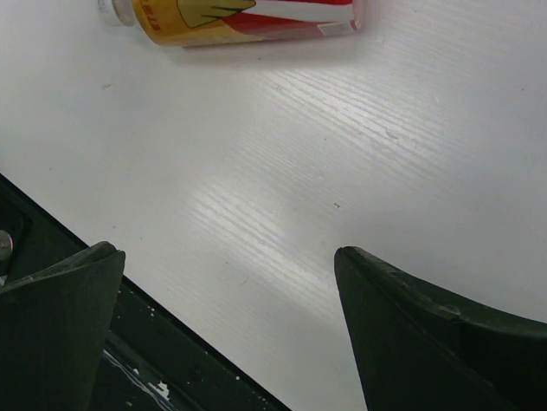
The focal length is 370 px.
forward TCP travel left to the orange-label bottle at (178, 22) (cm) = 16.7
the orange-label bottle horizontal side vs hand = left
